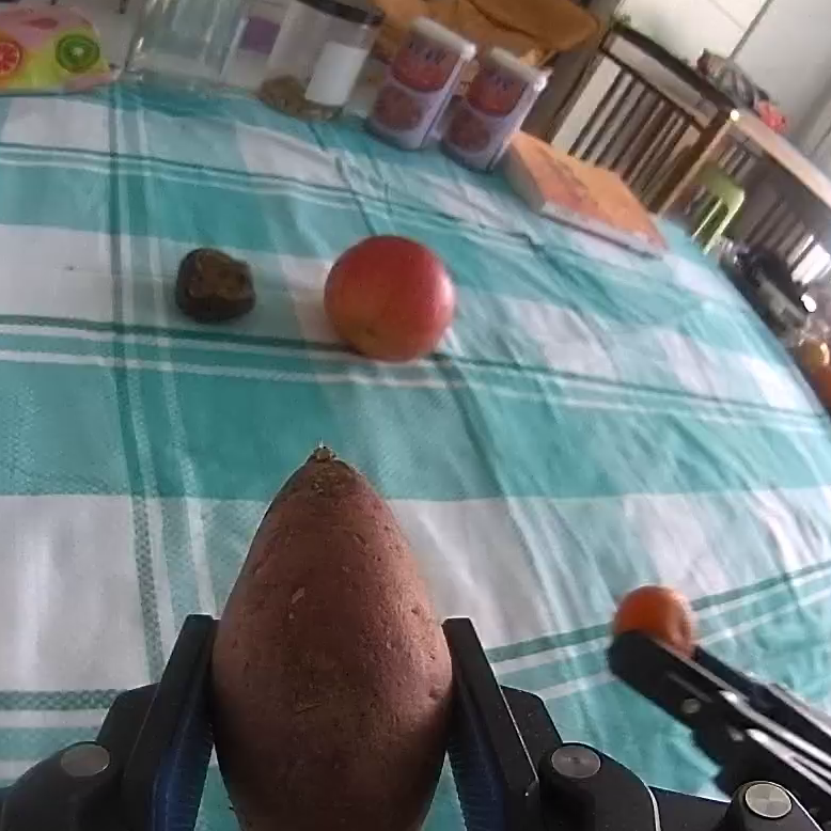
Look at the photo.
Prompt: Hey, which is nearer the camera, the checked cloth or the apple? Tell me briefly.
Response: The apple sits closer.

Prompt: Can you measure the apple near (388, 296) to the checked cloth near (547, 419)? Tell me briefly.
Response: I'd say 139 mm.

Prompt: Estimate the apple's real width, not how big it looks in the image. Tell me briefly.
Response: 67 mm

